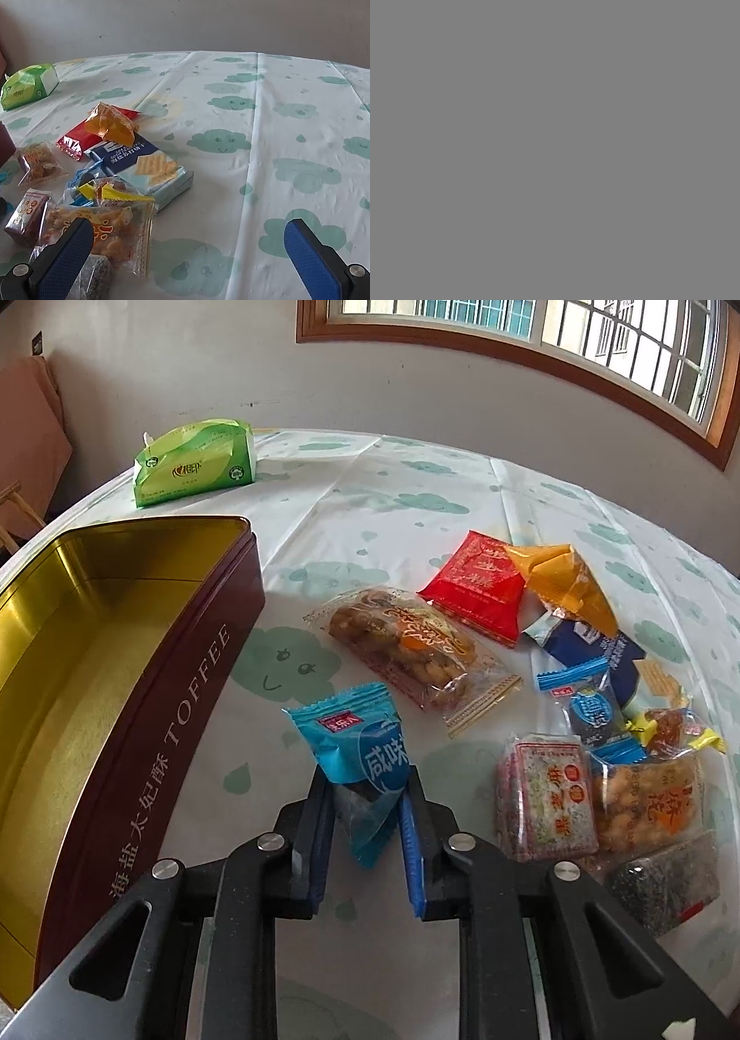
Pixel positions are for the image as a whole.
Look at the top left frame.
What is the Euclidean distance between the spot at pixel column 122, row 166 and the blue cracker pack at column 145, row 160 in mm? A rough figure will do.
22 mm.

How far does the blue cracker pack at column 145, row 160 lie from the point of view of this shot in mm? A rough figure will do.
218 mm.

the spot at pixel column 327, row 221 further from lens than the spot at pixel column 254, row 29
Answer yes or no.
No.

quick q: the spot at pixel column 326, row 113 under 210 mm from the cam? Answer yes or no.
No.

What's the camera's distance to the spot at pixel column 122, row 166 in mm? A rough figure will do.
215 mm.

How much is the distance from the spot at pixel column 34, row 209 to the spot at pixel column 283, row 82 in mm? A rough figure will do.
395 mm.

